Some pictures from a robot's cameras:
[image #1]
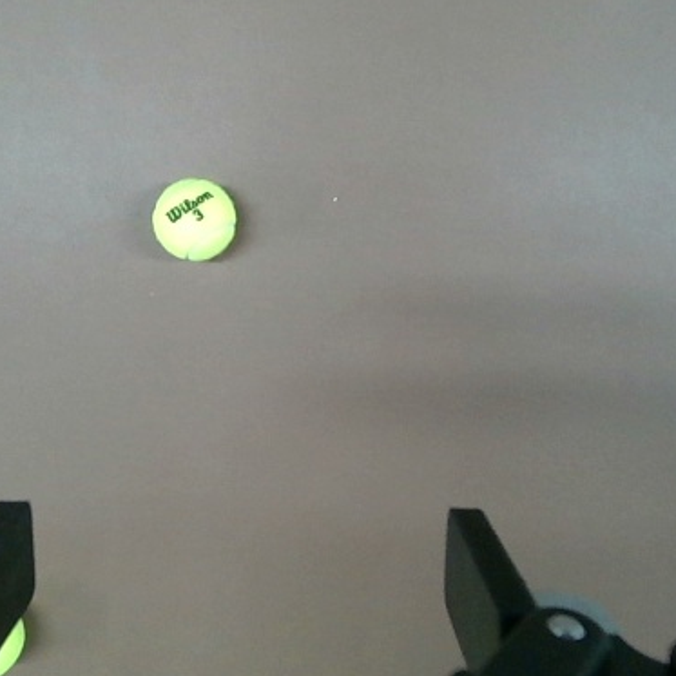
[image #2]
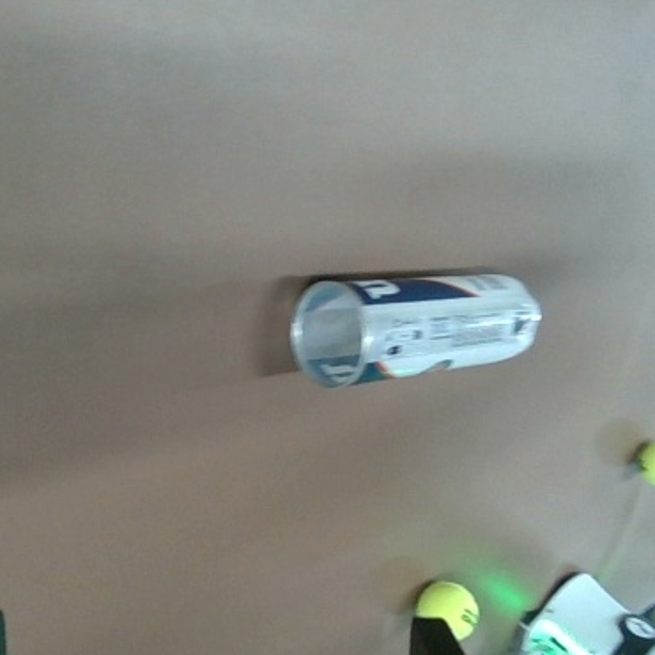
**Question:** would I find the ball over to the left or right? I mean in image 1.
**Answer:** Left

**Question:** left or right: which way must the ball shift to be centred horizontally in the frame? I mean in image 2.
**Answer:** Left

